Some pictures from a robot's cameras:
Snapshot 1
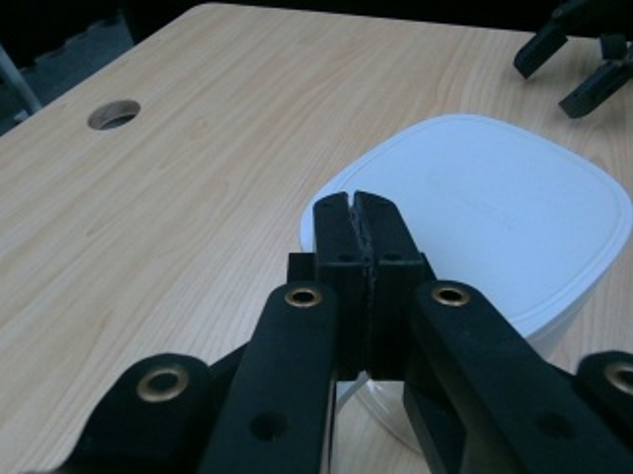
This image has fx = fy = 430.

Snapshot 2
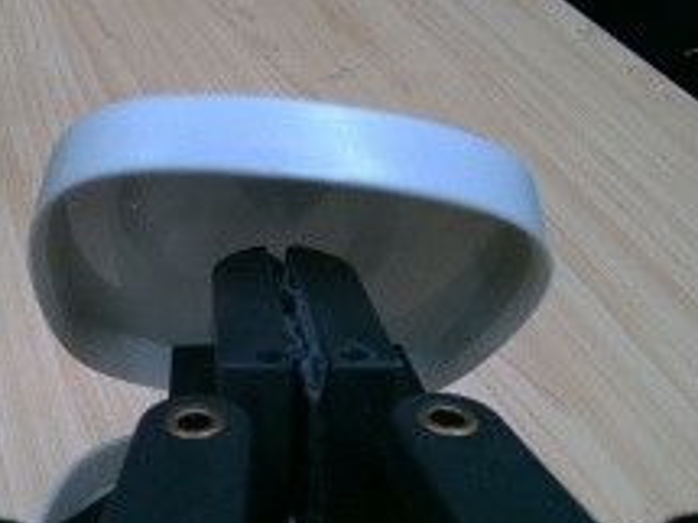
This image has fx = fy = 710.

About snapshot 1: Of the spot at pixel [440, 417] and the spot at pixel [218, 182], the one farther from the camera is the spot at pixel [218, 182].
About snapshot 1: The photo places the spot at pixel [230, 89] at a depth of 40.8 cm.
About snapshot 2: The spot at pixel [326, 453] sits 7.8 cm from the camera.
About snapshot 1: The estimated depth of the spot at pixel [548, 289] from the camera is 10.6 cm.
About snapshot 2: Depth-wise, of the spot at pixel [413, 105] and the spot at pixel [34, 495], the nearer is the spot at pixel [34, 495].
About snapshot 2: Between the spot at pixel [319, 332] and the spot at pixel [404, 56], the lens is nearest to the spot at pixel [319, 332].
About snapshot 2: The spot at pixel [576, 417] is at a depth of 30.1 cm.
